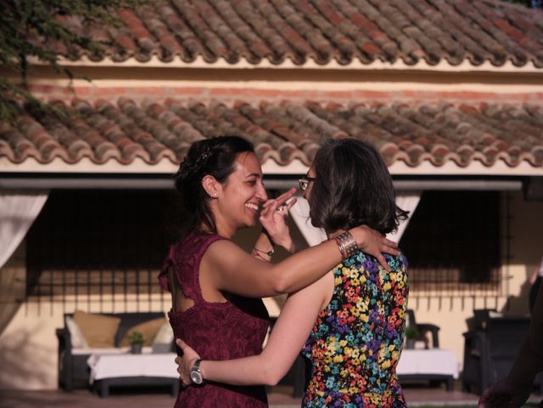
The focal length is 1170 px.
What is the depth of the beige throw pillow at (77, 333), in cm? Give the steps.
Endpoints: (69, 315), (79, 349)
Real size: about 35.4 cm
Size in pixels = sqrt((79 - 69)^2 + (349 - 315)^2) = 35 px
Distance from the camera = focal length * real size / size in pixels = 1170 * 35.4 / 35 = 1183.4 cm
